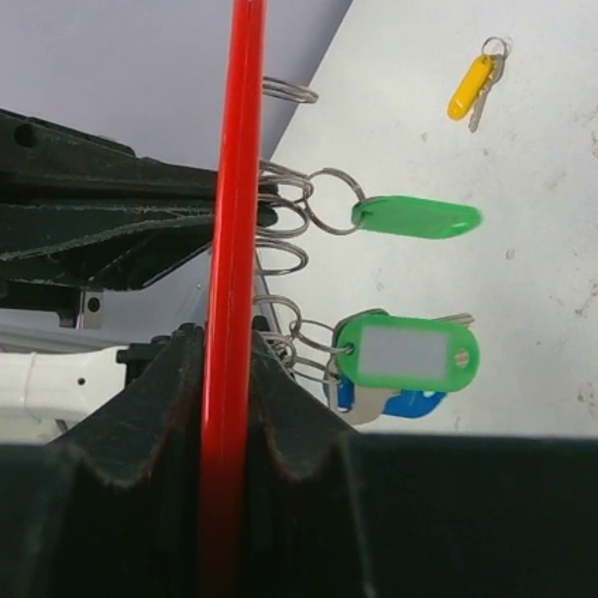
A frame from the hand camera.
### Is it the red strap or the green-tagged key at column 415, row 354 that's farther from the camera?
the green-tagged key

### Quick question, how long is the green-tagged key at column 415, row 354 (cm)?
4.3 centimetres

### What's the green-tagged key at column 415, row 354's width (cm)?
2.1 centimetres

